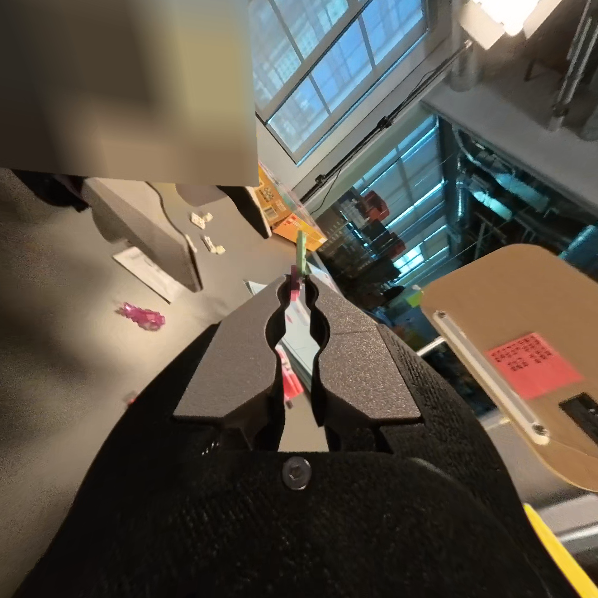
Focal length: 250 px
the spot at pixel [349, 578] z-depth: 0.038 m
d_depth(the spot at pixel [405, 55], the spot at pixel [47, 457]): 2.817 m
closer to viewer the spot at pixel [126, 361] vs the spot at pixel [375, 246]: The spot at pixel [126, 361]
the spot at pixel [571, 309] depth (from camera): 0.387 m
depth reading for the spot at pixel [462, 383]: 3.759 m
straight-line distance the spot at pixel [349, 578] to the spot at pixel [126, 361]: 0.152 m
